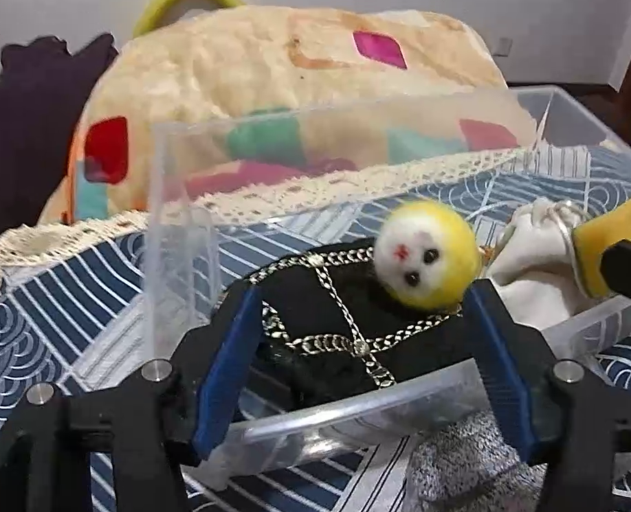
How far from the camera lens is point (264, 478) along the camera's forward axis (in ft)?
0.540

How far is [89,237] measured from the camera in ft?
0.840

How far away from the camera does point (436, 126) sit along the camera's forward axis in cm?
24.6

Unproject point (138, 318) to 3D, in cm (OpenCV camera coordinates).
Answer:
(-9.7, 3.7, 21.7)

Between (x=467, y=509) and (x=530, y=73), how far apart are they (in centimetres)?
206.2

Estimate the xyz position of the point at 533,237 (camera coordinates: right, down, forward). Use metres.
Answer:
(0.093, -0.006, 0.165)

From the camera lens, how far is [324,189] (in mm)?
261

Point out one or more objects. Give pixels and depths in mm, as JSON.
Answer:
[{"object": "yellow ball", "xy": [428, 254], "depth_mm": 167}, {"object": "bin", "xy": [363, 414], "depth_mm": 113}]

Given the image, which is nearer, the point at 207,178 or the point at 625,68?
the point at 207,178

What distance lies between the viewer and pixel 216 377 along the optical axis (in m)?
0.087

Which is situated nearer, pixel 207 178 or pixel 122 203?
pixel 207 178

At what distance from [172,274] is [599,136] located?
9.67 inches

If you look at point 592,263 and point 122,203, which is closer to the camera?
point 592,263

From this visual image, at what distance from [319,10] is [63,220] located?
555 millimetres

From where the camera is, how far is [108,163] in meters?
0.493

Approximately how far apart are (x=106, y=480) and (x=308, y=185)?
7.92 inches

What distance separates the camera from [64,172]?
500mm

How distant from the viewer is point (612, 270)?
115 millimetres
